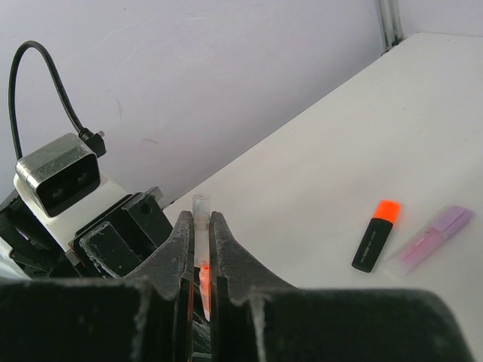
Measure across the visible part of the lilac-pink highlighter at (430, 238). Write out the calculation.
Actual span ~ 11.8 cm
Opposite edges: (392, 273), (466, 208)
Span in pixels = sqrt((466 - 392)**2 + (273 - 208)**2) = 98 px
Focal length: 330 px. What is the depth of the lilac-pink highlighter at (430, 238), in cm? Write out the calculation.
Distance from the camera = focal length * actual span / span in pixels = 330 * 11.8 / 98 = 39.7 cm
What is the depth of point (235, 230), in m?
0.556
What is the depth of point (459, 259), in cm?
35.7
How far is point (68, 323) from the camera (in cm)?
3.2
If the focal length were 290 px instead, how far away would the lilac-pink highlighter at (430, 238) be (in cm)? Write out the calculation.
Distance from the camera = focal length * actual span / span in pixels = 290 * 11.8 / 98 = 34.9 cm
